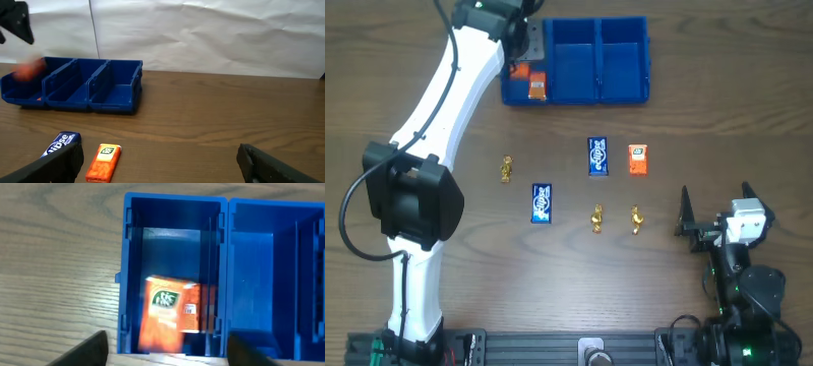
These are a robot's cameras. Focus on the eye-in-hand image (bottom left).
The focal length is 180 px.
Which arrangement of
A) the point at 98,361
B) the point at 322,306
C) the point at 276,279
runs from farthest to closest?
the point at 276,279, the point at 322,306, the point at 98,361

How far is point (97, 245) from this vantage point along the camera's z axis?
0.254 m

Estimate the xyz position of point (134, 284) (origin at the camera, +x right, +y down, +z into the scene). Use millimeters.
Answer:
(-31, 11, 202)

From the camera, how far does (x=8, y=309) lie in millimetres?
247

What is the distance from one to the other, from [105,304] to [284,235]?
0.252m

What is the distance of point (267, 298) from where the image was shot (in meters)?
0.248

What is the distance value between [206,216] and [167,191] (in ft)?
0.287

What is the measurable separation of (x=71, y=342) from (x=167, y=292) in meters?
0.153

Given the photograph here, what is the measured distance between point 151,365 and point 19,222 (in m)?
0.274

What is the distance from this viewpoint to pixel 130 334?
183 mm

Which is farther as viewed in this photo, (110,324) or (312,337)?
(110,324)

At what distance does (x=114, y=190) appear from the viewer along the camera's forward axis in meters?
0.260

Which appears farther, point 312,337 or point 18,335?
point 18,335

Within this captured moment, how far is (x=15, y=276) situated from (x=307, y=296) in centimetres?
36.4

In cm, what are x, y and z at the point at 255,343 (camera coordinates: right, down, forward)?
(11.8, 8.8, 22.6)

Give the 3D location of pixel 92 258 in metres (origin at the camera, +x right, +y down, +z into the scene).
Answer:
(-0.098, -0.022, 0.253)

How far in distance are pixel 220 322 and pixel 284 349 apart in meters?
0.116

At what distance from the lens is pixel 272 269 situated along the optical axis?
0.250 m

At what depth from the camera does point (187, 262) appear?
0.252 m

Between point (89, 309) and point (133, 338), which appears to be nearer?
point (133, 338)

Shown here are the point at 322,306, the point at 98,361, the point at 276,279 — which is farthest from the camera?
the point at 276,279

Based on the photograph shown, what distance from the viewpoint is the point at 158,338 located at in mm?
201

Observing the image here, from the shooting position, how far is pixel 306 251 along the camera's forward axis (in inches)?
7.49
